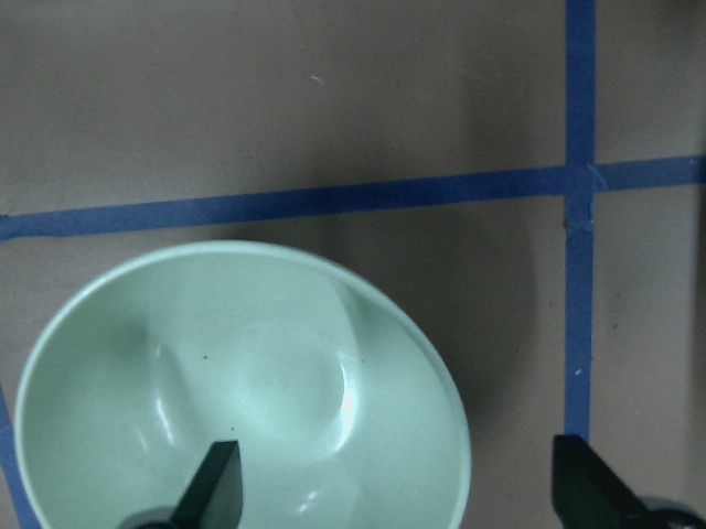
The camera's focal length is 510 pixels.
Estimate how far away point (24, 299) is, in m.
0.200
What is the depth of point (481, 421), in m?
0.203
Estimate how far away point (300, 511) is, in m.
0.197
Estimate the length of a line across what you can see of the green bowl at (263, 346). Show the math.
Physical size ≈ 12.3 cm
Opposite edges: (21, 385), (453, 385)
Apparent size = 453 − 21 = 432 px
